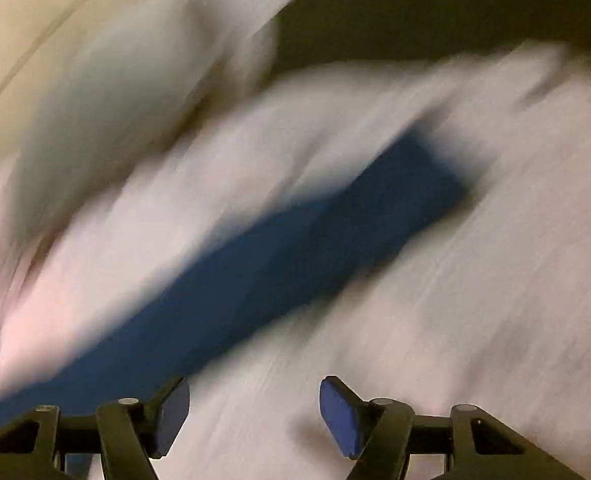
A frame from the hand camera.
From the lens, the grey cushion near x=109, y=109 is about 38.0 cm away.
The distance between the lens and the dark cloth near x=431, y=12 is 28.7 cm.
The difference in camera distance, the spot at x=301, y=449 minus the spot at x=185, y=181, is -18.9 cm.
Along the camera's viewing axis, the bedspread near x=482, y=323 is 18.4 cm out.
